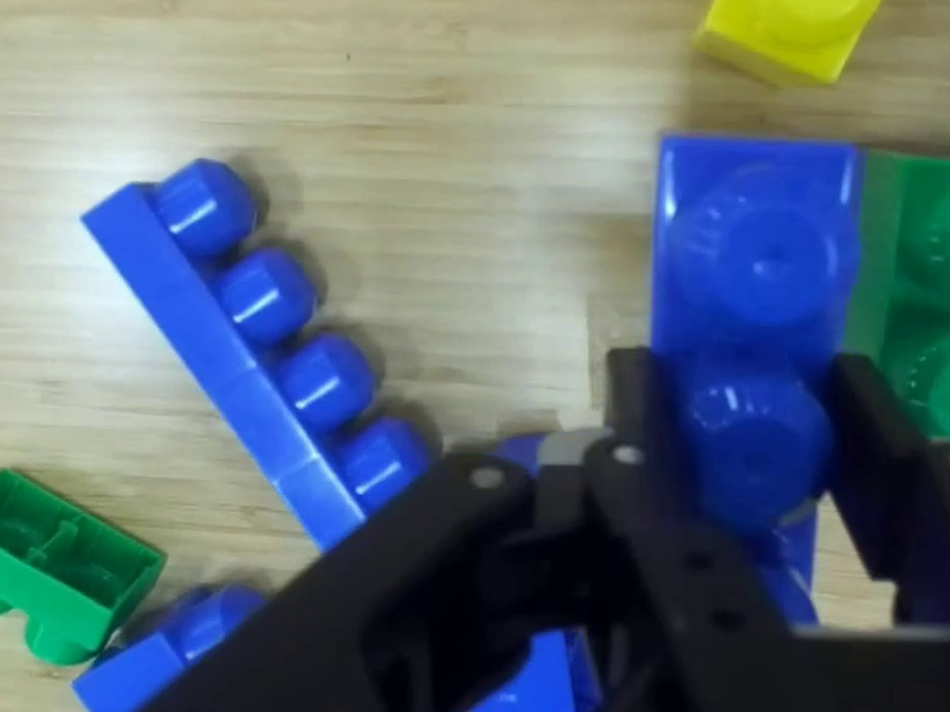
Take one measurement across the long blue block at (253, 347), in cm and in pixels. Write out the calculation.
Actual size ≈ 4.1 cm
Opposite edges: (200, 386), (316, 302)
Apparent size = sqrt((316 - 200)^2 + (386 - 302)^2) = 143 px
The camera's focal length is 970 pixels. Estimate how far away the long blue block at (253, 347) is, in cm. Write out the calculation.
Distance = focal length * actual size / apparent size = 970 * 4.1 / 143 = 27.8 cm
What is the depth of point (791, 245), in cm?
14.0
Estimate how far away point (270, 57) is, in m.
0.296
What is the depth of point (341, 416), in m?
0.292
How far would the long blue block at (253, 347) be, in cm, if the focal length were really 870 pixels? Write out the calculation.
Distance = focal length * actual size / apparent size = 870 * 4.1 / 143 = 24.9 cm
